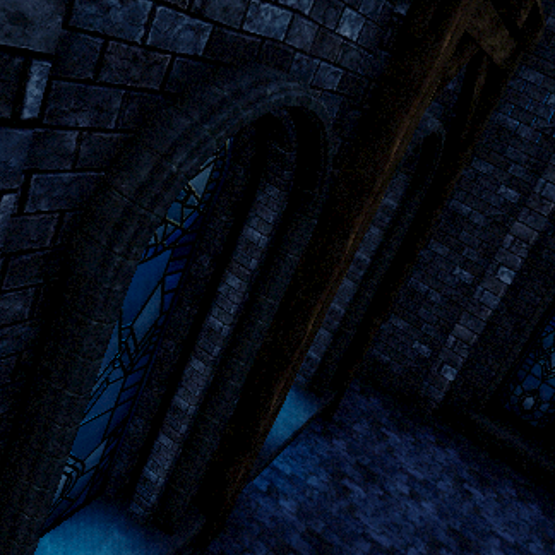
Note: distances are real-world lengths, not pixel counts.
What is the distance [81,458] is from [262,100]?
3.30 m

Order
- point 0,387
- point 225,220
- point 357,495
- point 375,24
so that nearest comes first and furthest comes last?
point 0,387 < point 375,24 < point 225,220 < point 357,495

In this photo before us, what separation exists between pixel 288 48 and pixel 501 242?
6184mm

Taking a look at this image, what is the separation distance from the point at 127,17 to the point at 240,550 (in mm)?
5519

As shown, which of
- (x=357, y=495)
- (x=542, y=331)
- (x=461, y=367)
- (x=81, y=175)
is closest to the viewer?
(x=81, y=175)

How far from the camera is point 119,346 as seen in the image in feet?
13.7

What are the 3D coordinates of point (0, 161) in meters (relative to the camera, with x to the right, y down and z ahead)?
(-0.88, -0.39, 1.99)

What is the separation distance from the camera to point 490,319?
864 centimetres

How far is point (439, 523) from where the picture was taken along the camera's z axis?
733 centimetres

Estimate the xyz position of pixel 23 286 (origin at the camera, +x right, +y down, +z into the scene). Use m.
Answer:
(-1.01, 0.03, 2.51)

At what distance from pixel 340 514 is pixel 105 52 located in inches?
247

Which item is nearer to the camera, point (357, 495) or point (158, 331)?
point (158, 331)

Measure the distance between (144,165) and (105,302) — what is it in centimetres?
62

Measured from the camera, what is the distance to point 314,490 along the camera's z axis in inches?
281

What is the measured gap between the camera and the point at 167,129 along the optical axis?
247cm

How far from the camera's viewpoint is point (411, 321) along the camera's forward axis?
9.14 meters

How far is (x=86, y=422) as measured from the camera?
4.41 m

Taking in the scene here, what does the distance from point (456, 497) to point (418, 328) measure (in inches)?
105

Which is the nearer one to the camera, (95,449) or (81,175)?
(81,175)

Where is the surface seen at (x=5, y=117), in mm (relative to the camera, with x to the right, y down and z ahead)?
(-837, -517, 1912)

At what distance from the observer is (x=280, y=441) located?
6794 millimetres

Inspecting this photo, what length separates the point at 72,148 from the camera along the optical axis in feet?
7.48
